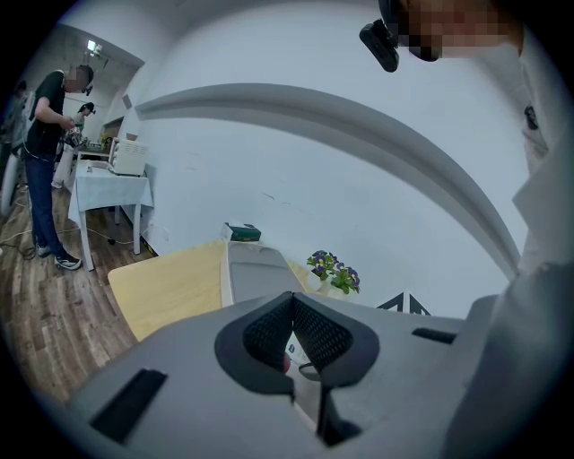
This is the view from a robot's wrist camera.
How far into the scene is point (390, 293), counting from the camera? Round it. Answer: I'd estimate 0.59 m.
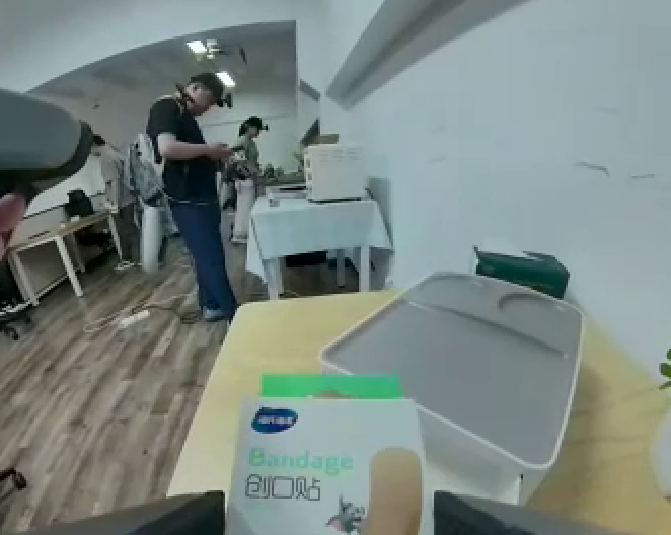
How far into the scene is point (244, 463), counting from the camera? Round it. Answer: I'd estimate 0.08 m.
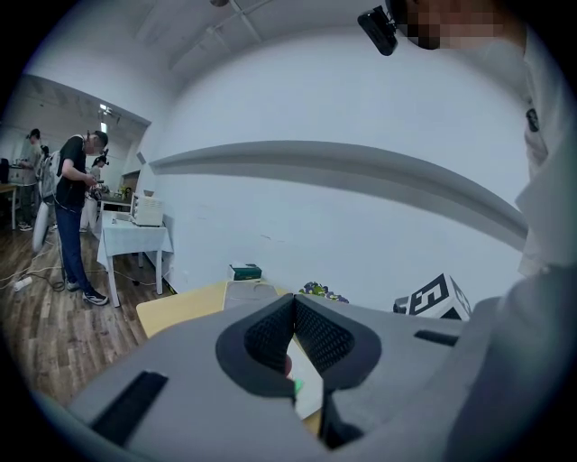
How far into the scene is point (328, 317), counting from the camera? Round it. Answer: I'd estimate 0.07 m.
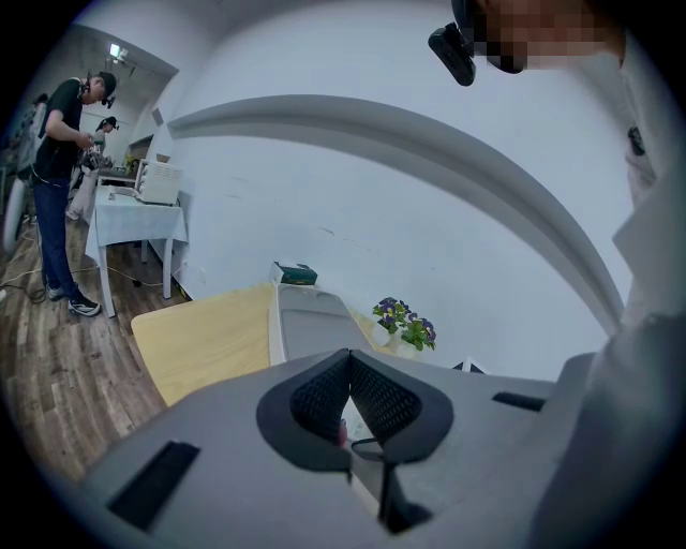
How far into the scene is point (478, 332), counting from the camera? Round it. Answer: I'd estimate 0.56 m.
